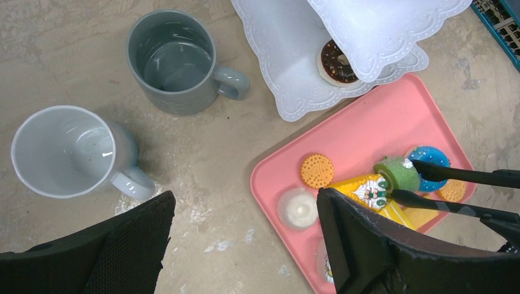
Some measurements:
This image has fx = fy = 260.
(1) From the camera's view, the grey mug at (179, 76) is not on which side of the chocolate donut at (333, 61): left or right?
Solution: Right.
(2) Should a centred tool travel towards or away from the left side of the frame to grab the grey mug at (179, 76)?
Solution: Towards.
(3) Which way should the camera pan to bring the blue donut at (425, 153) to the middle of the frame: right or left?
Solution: Right.
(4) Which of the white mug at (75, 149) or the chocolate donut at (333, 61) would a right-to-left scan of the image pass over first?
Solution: The chocolate donut.
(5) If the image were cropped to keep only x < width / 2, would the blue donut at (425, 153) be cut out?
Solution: Yes.
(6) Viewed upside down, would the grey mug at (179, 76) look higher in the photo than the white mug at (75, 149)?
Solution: No.
